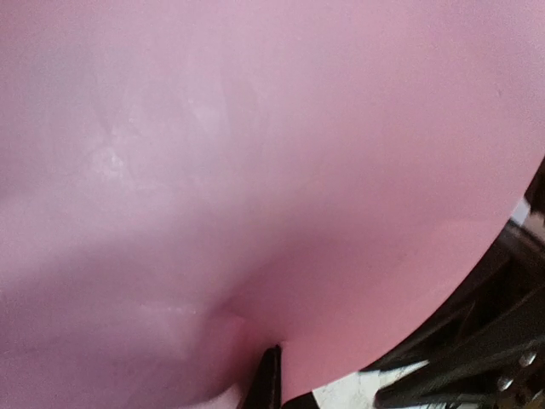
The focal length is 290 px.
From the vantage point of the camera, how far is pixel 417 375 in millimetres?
82

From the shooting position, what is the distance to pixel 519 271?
0.09 m

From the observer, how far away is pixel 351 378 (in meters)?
0.18

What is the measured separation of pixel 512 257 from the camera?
0.09m

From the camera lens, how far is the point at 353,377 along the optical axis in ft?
0.60

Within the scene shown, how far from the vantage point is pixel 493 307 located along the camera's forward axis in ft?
0.33

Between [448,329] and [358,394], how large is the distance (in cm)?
11.6

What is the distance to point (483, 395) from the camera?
89mm

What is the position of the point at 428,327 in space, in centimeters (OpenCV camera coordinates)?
(6.2, 4.8, 10.0)

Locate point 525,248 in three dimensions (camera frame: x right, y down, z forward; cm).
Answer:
(10.5, 1.6, 9.0)

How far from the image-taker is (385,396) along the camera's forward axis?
0.277 ft

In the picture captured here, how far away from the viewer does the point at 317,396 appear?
0.16 metres

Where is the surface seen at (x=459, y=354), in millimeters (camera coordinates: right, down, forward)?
(63, 50, 77)
